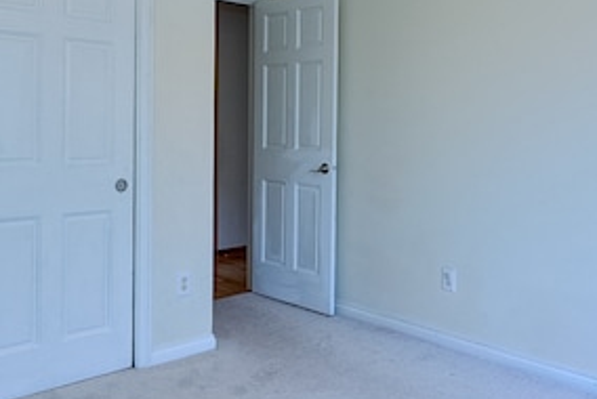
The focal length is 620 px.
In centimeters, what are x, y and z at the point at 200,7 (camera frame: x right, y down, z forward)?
(-51, -103, 325)

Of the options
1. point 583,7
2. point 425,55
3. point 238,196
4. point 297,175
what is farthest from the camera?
point 238,196

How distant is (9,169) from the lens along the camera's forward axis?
278 centimetres

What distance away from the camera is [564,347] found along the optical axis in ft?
9.85

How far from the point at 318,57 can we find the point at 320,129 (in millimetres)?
461

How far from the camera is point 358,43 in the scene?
386 centimetres

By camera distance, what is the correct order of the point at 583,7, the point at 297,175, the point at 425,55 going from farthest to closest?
1. the point at 297,175
2. the point at 425,55
3. the point at 583,7

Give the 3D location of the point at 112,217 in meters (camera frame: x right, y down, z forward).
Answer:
(-0.89, 0.07, 3.11)

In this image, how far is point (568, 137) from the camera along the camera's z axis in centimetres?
288

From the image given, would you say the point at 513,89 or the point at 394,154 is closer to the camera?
the point at 513,89

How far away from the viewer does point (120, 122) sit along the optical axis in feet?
10.1

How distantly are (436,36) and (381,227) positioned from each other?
3.93 feet

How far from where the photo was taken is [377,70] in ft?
12.3

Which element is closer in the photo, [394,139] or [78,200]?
[78,200]

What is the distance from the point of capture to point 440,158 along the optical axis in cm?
346

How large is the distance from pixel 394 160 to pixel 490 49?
0.90 metres

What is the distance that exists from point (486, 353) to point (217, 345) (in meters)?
1.44

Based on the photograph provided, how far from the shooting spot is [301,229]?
166 inches

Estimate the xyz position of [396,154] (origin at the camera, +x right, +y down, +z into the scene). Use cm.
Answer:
(59, -28, 370)

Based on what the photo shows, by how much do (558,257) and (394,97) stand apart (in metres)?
1.32

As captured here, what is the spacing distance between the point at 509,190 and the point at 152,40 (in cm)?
195

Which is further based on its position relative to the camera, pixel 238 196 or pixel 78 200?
pixel 238 196

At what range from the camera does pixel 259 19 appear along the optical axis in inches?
171
